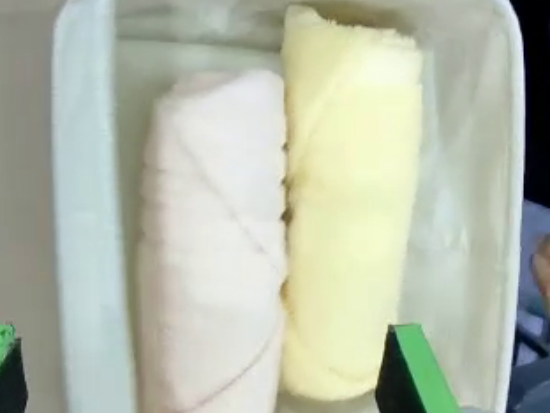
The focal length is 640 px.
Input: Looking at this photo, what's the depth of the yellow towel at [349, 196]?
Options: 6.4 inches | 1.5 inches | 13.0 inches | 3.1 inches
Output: 13.0 inches
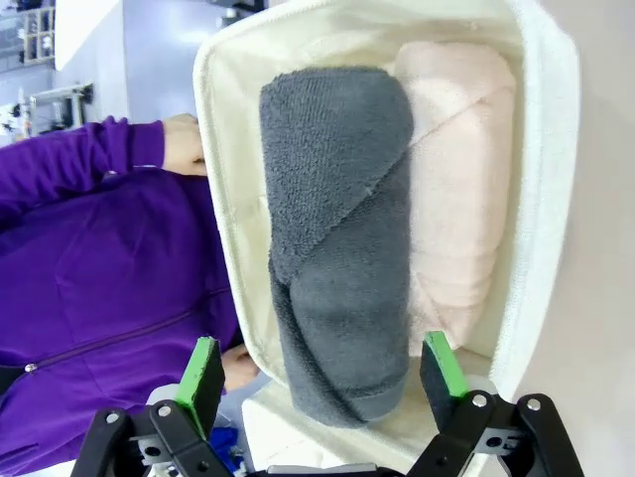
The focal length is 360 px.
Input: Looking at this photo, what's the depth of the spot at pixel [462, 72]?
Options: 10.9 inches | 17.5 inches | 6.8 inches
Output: 6.8 inches
